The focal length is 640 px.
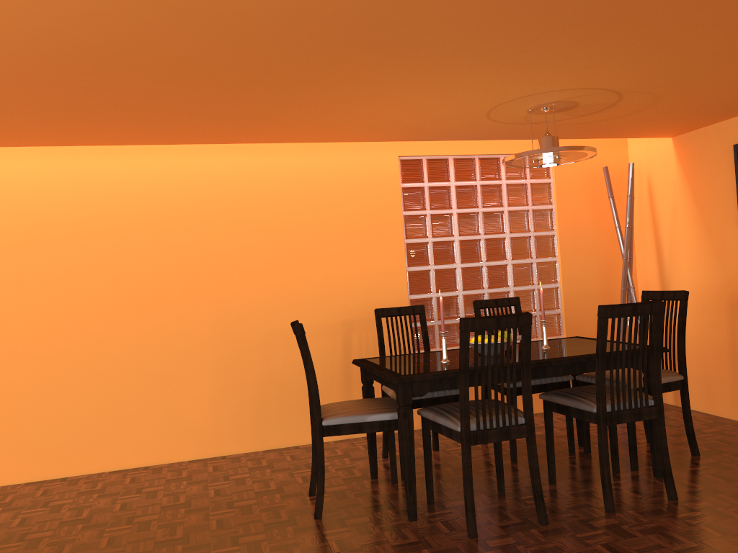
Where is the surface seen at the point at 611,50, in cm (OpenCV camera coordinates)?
(86, -80, 226)

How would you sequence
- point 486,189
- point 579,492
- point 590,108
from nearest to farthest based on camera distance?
point 579,492
point 590,108
point 486,189

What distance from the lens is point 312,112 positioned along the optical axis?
2.82 metres

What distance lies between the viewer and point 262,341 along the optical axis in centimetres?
376

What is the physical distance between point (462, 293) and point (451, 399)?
1142 mm

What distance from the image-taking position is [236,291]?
3.73m

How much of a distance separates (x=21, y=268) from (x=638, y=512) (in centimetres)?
321

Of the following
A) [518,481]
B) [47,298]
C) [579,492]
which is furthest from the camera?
[47,298]

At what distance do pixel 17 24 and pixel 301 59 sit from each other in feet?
2.74

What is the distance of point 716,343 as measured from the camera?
378 centimetres

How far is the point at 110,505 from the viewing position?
9.73 feet

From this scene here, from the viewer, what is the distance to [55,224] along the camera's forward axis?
3.49 m

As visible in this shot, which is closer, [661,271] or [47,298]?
[47,298]

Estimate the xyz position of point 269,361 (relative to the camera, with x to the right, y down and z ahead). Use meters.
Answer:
(-0.58, 0.50, 3.77)

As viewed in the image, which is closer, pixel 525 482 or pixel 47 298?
pixel 525 482

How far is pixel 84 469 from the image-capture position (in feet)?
11.5

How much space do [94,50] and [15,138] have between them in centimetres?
125

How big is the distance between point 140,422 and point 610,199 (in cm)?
316

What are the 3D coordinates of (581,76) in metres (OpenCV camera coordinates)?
(0.85, -0.80, 2.56)

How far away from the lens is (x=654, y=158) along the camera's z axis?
4.18 metres

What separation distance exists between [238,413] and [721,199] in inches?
120

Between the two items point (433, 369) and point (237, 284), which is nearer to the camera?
point (433, 369)

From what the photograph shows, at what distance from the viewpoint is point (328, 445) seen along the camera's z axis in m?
3.76
